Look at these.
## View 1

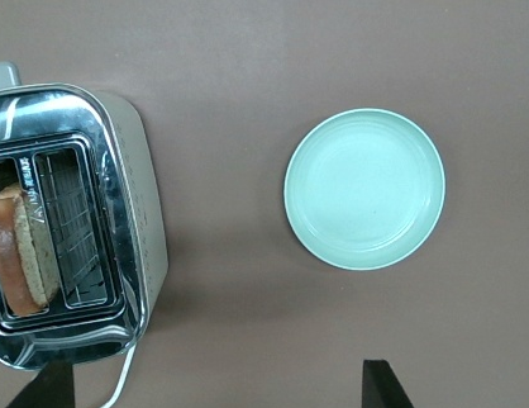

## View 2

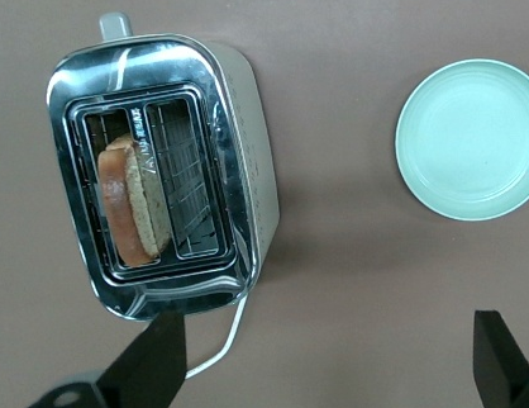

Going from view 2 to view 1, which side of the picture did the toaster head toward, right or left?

Left

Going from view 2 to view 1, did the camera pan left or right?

Right

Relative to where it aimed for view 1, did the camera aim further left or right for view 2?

Left

